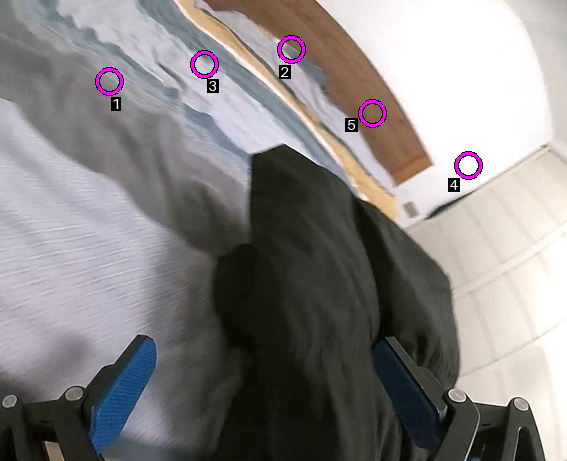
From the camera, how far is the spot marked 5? 144.7 cm
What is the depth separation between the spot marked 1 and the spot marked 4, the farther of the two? 132.7 cm
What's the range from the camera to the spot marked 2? 115.7 cm
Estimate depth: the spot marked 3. 56.6 cm
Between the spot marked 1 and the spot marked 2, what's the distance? 118.5 cm
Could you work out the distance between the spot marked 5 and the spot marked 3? 118.1 cm
